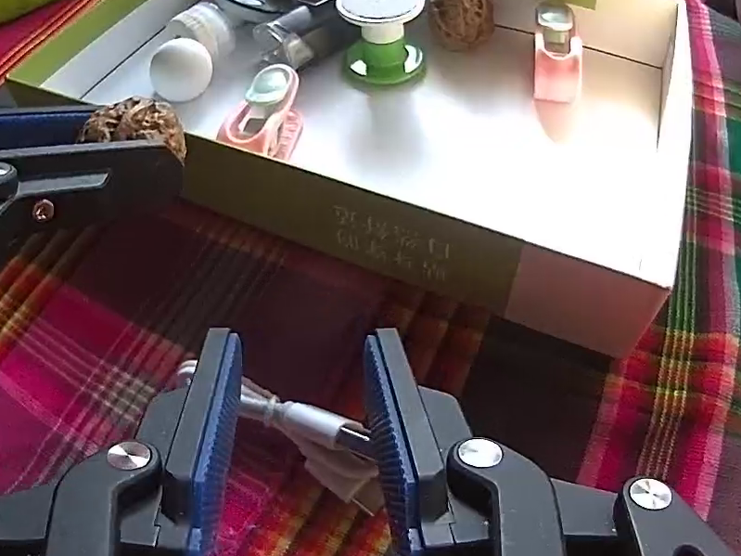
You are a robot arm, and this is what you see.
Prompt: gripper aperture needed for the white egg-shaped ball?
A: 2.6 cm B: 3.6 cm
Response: A

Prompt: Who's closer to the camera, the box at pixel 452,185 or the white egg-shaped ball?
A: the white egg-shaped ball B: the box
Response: B

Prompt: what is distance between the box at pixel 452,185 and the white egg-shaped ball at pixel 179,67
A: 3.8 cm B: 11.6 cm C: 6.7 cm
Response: B

